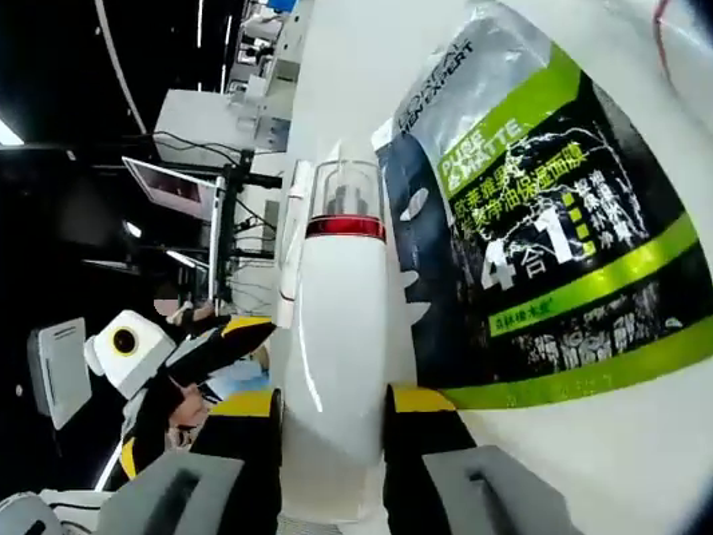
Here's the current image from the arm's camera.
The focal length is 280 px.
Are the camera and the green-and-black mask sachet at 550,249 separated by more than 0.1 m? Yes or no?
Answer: no
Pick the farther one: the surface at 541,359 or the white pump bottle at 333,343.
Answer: I'd go with the white pump bottle at 333,343.
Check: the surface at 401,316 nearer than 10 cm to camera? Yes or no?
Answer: no
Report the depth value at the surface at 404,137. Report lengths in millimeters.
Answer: Close to 146 mm.
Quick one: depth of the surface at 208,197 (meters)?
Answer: It's 0.603 m away.
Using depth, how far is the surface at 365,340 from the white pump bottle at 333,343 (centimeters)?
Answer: My estimate is 1.1 cm.
